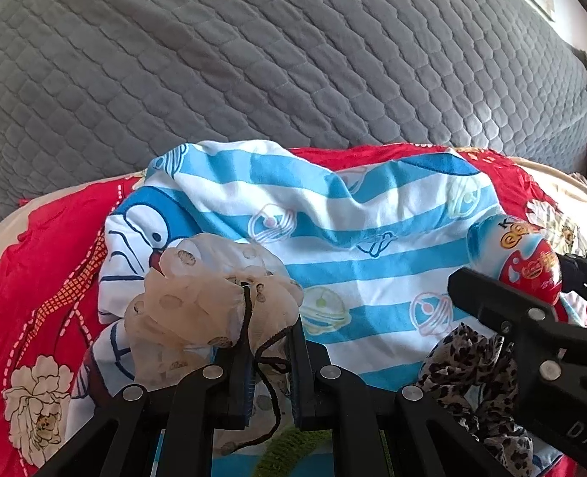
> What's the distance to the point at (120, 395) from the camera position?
55 millimetres, roughly.
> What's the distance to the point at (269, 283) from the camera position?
108 millimetres, roughly.
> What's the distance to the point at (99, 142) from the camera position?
328 millimetres, roughly.
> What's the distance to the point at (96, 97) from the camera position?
287 millimetres, roughly.
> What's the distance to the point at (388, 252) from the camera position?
201 millimetres, roughly.
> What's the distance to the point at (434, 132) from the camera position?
428 millimetres, roughly.
